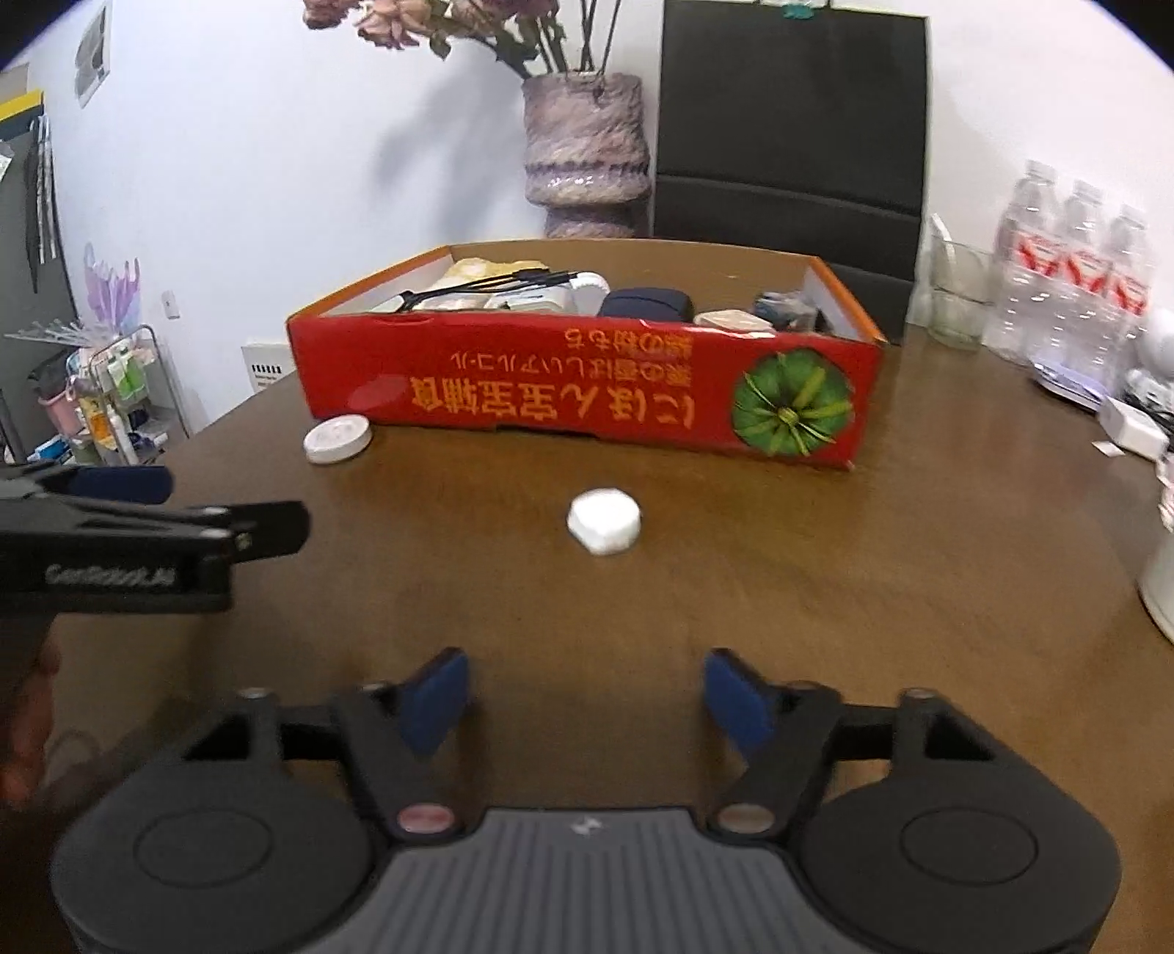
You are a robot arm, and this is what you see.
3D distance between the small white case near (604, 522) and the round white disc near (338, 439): 7 inches
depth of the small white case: 8 inches
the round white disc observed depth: 11 inches
